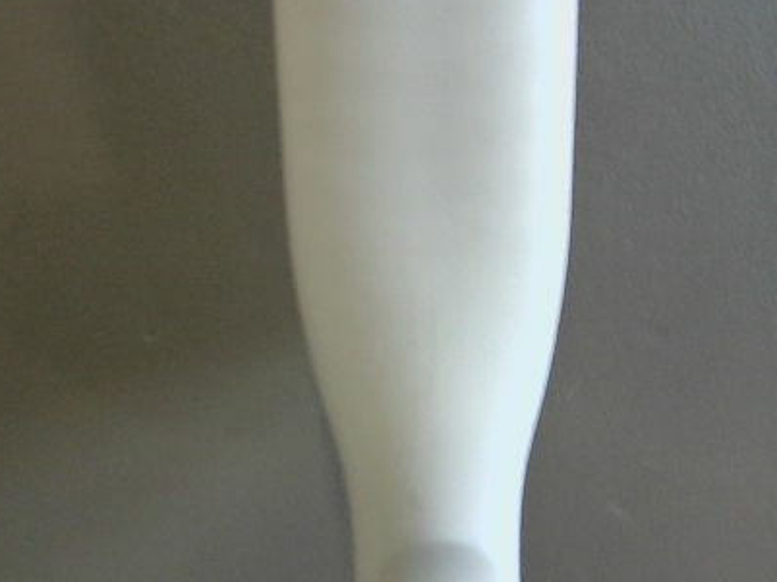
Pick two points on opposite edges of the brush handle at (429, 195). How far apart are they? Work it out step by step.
Physical span: about 3.6 cm
Opposite edges: (287, 195), (569, 195)
Apparent span = 569 - 287 = 282 px
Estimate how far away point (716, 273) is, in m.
0.191
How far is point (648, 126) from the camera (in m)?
0.186
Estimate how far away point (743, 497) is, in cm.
19.9
